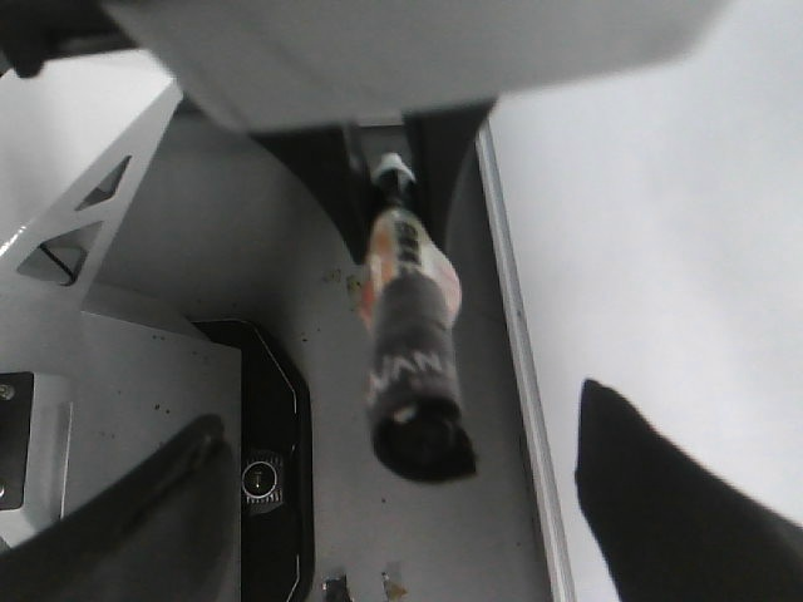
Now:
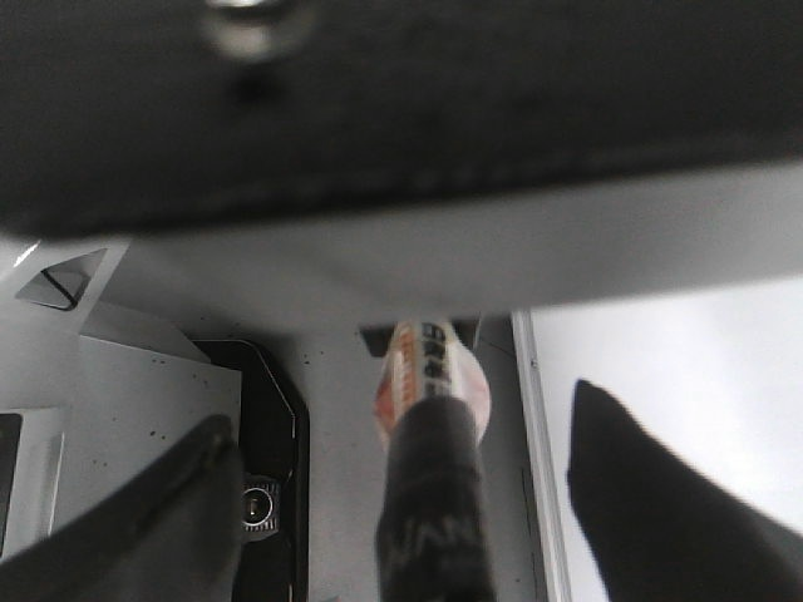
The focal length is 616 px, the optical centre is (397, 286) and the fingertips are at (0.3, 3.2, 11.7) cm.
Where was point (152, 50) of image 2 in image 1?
out of view
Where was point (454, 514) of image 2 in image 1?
[423, 351]
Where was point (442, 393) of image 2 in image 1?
[413, 272]
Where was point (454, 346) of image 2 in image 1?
[427, 246]
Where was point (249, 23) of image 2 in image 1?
out of view
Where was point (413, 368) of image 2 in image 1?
[388, 256]
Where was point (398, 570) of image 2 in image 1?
[378, 392]
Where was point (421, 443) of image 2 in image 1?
[394, 307]
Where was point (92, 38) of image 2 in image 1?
out of view
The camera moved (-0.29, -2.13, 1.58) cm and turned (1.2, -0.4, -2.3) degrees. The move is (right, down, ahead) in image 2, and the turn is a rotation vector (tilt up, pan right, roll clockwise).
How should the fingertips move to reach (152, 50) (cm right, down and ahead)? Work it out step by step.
In image 1: out of view, so can't triangulate
Estimated depth: about 10.1 cm
Right of the camera = (x - centre x) * depth / focal length = (152 - 397) * 10.1 / 616 = -4.0 cm
Down from the camera = (y - centre y) * depth / focal length = (50 - 286) * 10.1 / 616 = -3.9 cm
From the fingertips = (right, down, depth) - fingertips = (-4.0, -3.9, 10.1) - (0.3, 3.2, 11.7) = (-4.3, -7.1, -1.6) cm
Between the fingers? no
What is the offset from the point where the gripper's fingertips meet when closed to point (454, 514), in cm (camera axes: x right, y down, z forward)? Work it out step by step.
In image 1: (423, 351)
Lens distortion: small
Corrected for the turn = (423, 351) rotated by (-1.2, 0.4, 2.3) degrees = (424, 365)
Parallax in y = 365 - 514 = -149 px
Pixels from centre = 365 - 286 = 79 px
Depth = (focal length * move down - pixels from centre * move ahead) / parallax = (616 * (-2.13) - 79 * 1.58) / (-149) = (-1312.08 - 124.82) / (-149) = -1436.9 / (-149) = 9.6 cm
Right of the camera = (x - centre x) * depth / focal length = (454 - 397) * 9.6 / 616 = 0.9 cm
Down from the camera = (y - centre y) * depth / focal length = (514 - 286) * 9.6 / 616 = 3.6 cm
From the fingertips = (right, down, depth) - fingertips = (0.9, 3.6, 9.6) - (0.3, 3.2, 11.7) = (0.6, 0.4, -2.1) cm
Between the fingers? yes
